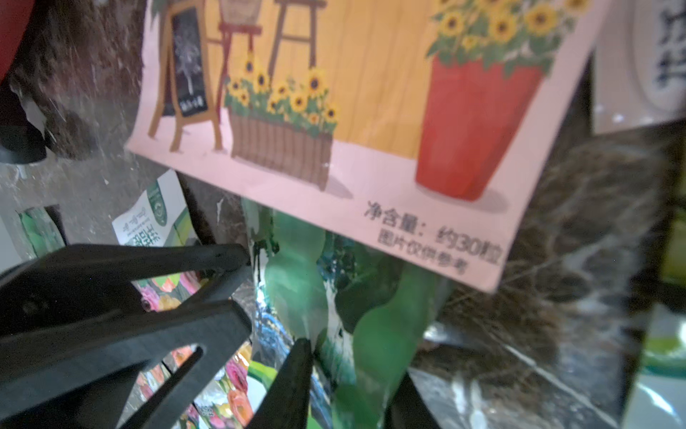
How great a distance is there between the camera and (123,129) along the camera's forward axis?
6.11 inches

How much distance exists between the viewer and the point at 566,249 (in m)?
0.061

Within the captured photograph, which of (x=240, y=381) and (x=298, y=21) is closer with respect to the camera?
(x=298, y=21)

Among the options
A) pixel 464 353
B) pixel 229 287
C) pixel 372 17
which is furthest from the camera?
pixel 229 287

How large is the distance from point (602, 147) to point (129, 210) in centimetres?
25.2

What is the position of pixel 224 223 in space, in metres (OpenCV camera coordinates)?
(-0.061, 0.005, 0.126)

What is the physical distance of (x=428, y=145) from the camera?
61mm

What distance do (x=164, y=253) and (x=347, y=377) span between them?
0.092 metres

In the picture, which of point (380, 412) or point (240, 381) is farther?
point (240, 381)

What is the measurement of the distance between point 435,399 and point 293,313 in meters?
0.062

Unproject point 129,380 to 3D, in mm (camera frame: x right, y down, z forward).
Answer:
(-102, 76, 116)

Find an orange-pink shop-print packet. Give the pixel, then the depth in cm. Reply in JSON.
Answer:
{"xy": [370, 93], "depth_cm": 6.2}

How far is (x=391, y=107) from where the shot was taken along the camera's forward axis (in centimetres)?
6.1

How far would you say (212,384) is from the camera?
18.4 cm

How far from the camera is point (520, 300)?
6.9 centimetres

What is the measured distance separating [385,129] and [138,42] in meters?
0.144

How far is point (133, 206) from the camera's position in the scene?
17.5cm

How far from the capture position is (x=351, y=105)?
6.4cm

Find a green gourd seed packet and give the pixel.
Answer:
(297, 283)
